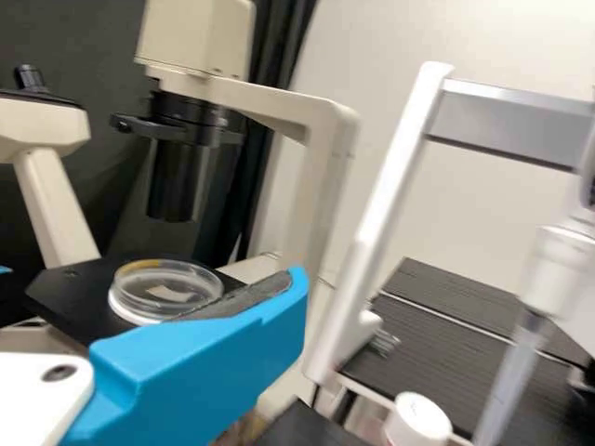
Query: Pixel [164, 153] and pixel [165, 111]: distance (inches)? Number only.
Result: 1.5
Query: Which is closer to the camera if you compare pixel [340, 112] and pixel [164, 153]?
Result: pixel [340, 112]
Query: Tell me how far into the scene pixel [330, 154] sits, measured from the camera. Use inches. Number only.
Result: 11.9
Query: Kindly provide the distance between pixel [323, 381] and pixel [188, 150]. Use inches. Number only.
Result: 9.3
Query: depth of pixel [323, 381]
Use inches. Number only.
Result: 14.4
Query: Guess how far pixel [165, 111] is from the lens. Use inches. Number only.
Result: 14.3
Query: Straight-line distance, pixel [340, 112] to pixel [330, 154] (inches)? Number only.
Result: 1.2
Query: what is distance of pixel [222, 93] to the camera
Use inches. Number only.
Result: 13.3
